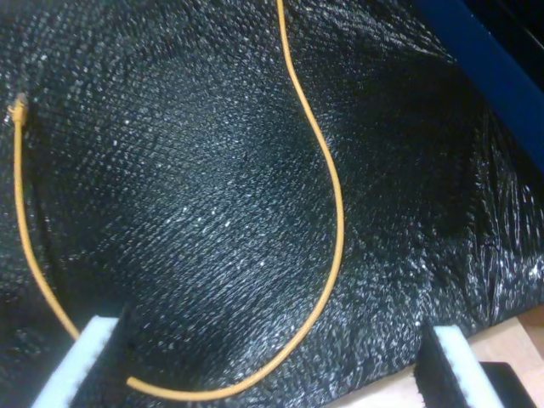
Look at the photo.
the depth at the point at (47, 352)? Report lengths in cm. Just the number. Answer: 43.0
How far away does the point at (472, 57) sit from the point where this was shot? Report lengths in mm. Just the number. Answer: 604
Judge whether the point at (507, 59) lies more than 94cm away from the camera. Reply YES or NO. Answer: NO
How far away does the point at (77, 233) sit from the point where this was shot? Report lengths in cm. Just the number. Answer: 47.8
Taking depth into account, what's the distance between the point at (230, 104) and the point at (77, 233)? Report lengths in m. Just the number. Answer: 0.196
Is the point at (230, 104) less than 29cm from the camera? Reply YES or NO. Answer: NO
